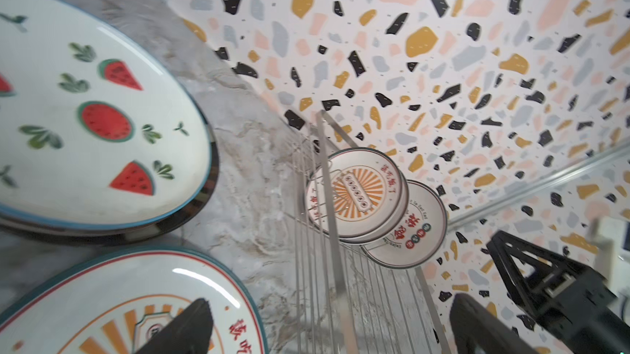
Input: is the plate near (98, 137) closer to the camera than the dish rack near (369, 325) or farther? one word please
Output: closer
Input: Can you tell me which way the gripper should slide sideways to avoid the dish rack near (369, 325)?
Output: left
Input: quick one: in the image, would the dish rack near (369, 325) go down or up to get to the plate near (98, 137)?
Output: up
